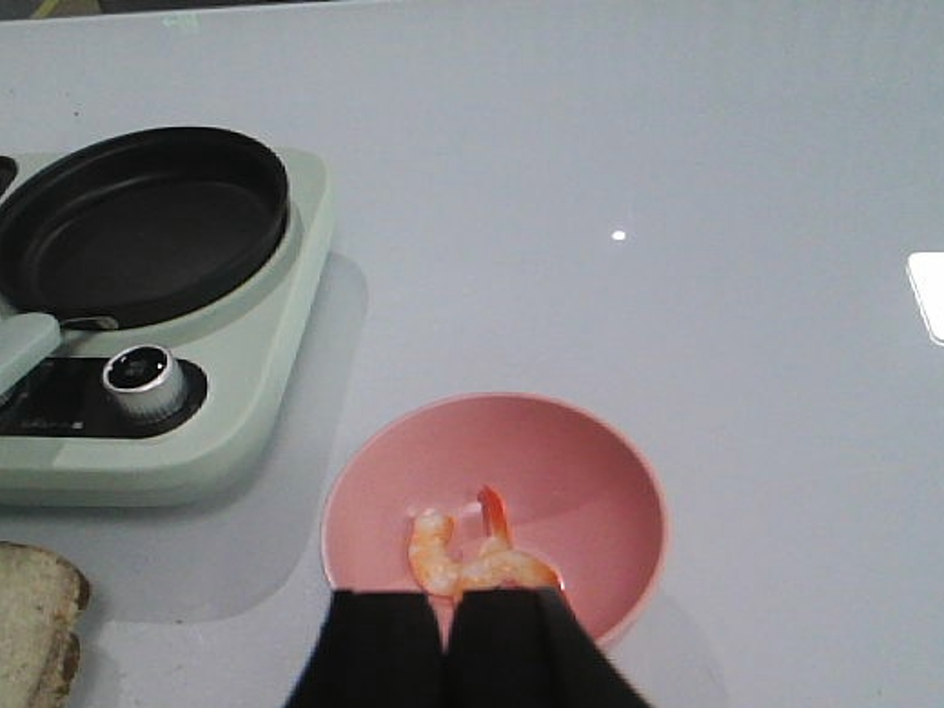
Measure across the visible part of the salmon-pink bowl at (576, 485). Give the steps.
True size ≈ 13.2 cm
Edge pixels: (342, 471), (665, 541)
Size in pixels = sqrt((665 - 342)^2 + (541 - 471)^2) = 330 px
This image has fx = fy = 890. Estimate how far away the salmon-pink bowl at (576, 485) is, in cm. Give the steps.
Distance from the camera = focal length * true size / size in pixels = 890 * 13.2 / 330 = 35.6 cm
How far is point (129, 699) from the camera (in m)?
0.380
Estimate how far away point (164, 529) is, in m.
0.438
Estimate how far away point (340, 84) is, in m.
0.740
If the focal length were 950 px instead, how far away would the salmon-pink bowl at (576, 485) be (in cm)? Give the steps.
Distance from the camera = focal length * true size / size in pixels = 950 * 13.2 / 330 = 38.0 cm
